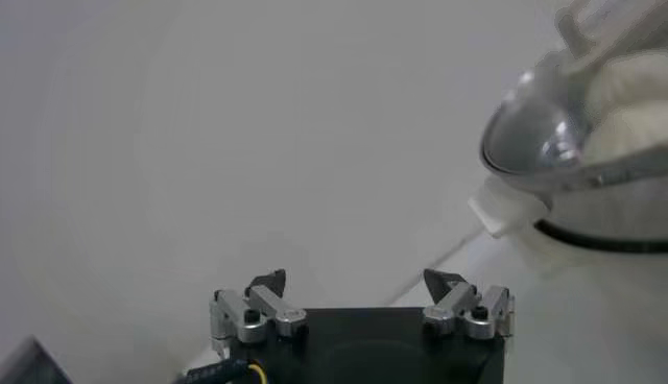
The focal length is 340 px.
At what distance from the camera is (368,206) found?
2.121 ft

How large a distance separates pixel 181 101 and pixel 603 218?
614 millimetres

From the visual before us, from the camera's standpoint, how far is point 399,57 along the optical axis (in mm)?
570

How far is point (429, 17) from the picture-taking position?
55.0 cm

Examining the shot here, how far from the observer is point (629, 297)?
0.897 feet

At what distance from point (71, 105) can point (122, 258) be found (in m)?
0.301

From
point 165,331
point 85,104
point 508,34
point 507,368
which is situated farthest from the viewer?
point 165,331

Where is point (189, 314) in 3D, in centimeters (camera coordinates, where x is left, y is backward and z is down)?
(31.4, -72.4, 25.3)

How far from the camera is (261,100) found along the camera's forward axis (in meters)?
0.597

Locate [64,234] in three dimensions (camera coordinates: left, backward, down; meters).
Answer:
(0.544, -0.676, 0.078)

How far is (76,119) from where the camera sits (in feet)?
1.995

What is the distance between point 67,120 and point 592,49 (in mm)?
789

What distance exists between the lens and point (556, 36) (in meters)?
0.548

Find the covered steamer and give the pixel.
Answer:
[585, 158]

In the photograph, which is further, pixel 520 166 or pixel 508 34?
pixel 508 34

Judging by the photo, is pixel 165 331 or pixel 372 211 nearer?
pixel 372 211

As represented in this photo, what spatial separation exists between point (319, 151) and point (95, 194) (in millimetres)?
440

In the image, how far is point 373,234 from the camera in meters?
0.663
